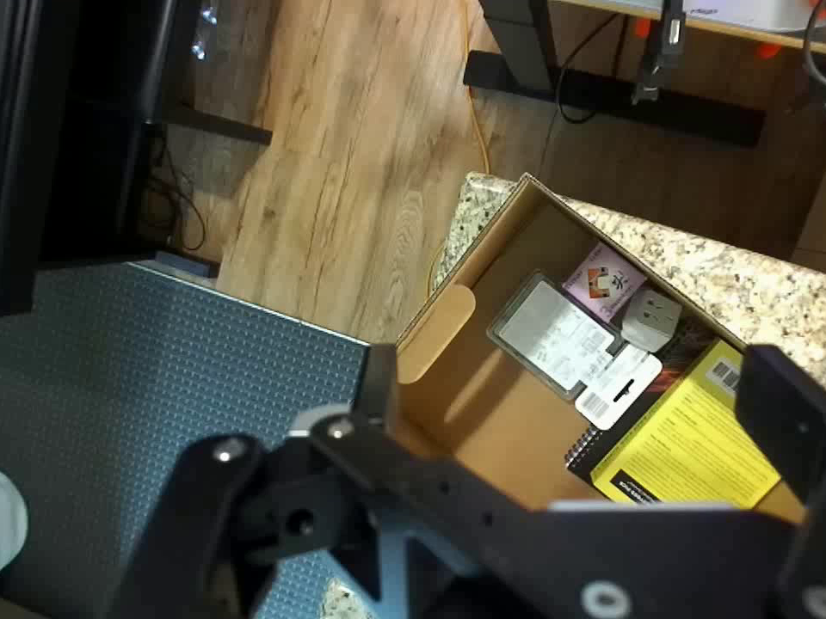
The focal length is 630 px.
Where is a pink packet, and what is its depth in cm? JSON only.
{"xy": [603, 278], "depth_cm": 64.3}
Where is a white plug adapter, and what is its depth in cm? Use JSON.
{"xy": [650, 321], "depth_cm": 65.1}
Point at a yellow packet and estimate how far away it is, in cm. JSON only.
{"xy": [687, 435], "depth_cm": 67.0}
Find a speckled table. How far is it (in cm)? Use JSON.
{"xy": [477, 206], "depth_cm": 70.8}
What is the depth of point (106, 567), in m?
1.812
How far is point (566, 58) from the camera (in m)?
1.507
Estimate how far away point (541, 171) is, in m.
1.562
